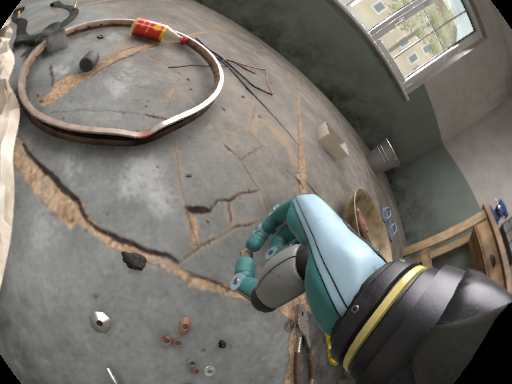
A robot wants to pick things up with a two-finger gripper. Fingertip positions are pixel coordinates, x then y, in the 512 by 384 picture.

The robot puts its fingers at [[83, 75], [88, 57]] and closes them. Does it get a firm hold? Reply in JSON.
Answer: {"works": true}

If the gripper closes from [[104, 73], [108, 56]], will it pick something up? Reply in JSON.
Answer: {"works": false, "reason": "misses"}

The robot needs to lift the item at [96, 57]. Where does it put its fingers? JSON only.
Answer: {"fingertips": [[75, 66], [103, 63]]}

